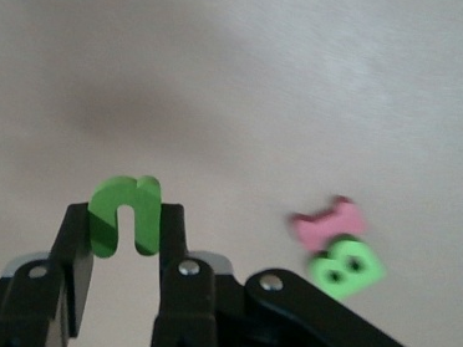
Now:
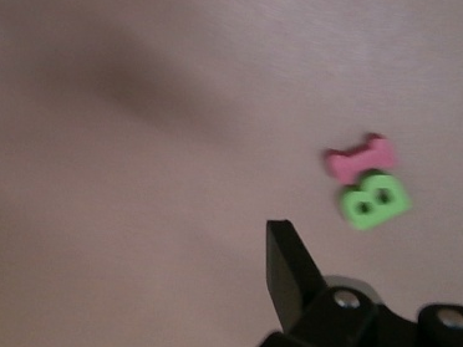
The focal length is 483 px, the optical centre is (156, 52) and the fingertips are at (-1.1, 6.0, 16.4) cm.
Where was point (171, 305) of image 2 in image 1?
out of view
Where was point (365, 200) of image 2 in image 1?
[334, 269]
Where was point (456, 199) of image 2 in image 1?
[434, 265]
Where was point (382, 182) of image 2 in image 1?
[353, 248]
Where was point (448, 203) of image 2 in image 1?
[426, 269]
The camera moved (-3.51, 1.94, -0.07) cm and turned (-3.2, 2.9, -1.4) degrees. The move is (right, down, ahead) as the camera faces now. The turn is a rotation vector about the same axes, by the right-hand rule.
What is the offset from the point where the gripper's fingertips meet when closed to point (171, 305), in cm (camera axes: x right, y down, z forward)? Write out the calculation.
Same point in image 1: out of view, so can't triangulate
Depth ≈ 27.6 cm
Right of the camera ≈ 0.8 cm
Down from the camera ≈ 14.6 cm
Offset = (right, down, depth) - fingertips = (0.8, 14.6, 27.6) - (-1.1, 6.0, 16.4) = (1.9, 8.6, 11.2) cm
Between the fingers? no
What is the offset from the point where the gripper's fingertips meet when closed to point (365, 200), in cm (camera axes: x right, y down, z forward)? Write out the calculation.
Same point in image 1: (334, 269)
Lens distortion: small
With the camera's turn undone = (334, 269) rotated by (3.2, -2.9, 1.4) degrees = (298, 238)
Disparity in x = 298 - 365 = -67 px
Pixels from centre = 298 - 156 = 142 px
Depth = (focal length * move right - pixels from centre * move ahead) / disparity = (483 * (-3.51) - 142 * (-0.07)) / (-67) = (-1695.33 - (-9.94)) / (-67) = -1685.39 / (-67) = 25.2 cm
Right of the camera = (x - centre x) * depth / focal length = (365 - 156) * 25.2 / 483 = 10.9 cm
Down from the camera = (y - centre y) * depth / focal length = (200 - 52) * 25.2 / 483 = 7.7 cm
Offset = (right, down, depth) - fingertips = (10.9, 7.7, 25.2) - (-1.1, 6.0, 16.4) = (12.0, 1.7, 8.8) cm
Between the fingers? no
